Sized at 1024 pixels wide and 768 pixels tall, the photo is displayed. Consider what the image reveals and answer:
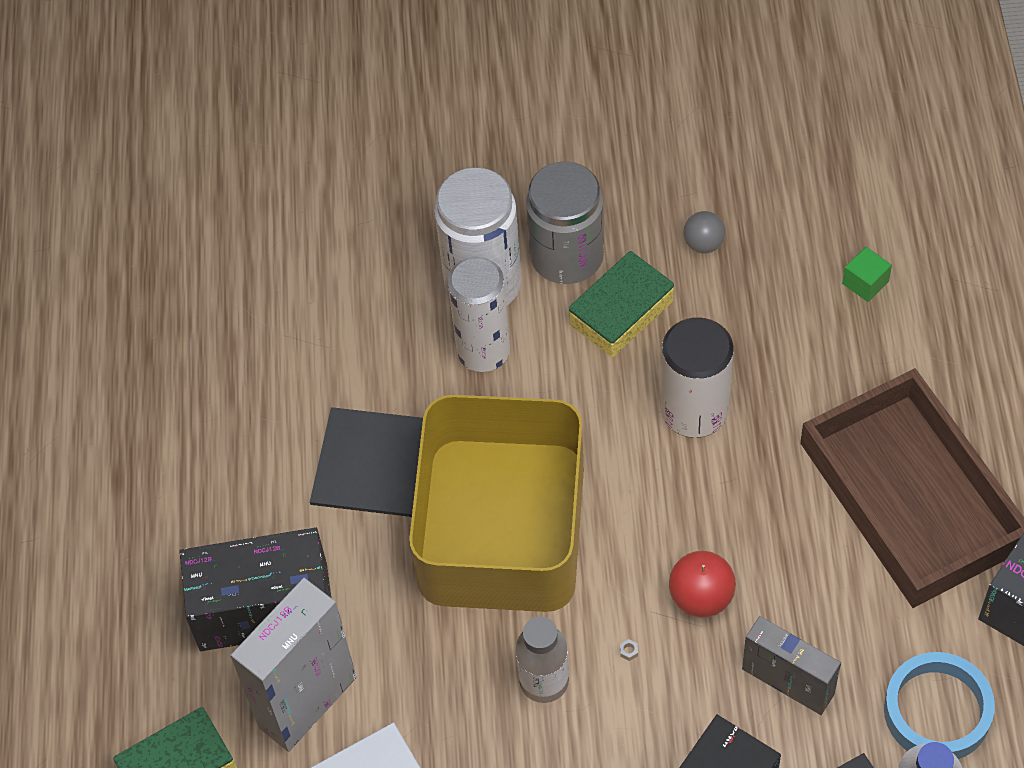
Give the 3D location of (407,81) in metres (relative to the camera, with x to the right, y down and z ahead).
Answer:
(-0.112, -0.325, 2.379)

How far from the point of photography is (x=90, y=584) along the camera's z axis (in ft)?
6.87

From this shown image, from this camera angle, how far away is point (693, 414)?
2.10 metres

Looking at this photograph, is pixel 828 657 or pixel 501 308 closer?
pixel 828 657

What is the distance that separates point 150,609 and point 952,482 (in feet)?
2.52

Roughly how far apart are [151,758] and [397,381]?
451 millimetres

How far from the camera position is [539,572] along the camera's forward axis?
1986mm

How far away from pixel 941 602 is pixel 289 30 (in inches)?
37.26

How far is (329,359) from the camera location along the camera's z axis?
2.21 meters

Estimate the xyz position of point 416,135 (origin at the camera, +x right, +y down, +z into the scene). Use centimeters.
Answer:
(-10.1, -26.3, 234.2)

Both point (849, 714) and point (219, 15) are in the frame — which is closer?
point (849, 714)

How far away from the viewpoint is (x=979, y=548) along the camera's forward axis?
6.785 ft

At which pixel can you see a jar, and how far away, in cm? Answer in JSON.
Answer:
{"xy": [478, 224], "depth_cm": 209.6}

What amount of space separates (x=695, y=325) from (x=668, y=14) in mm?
488

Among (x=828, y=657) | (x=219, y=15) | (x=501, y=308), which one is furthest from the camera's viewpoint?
(x=219, y=15)

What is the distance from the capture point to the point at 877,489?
210.4 centimetres

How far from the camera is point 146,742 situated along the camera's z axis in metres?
1.98

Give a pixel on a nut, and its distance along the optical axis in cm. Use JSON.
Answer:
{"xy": [629, 655], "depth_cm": 202.4}

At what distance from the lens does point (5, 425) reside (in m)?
2.19
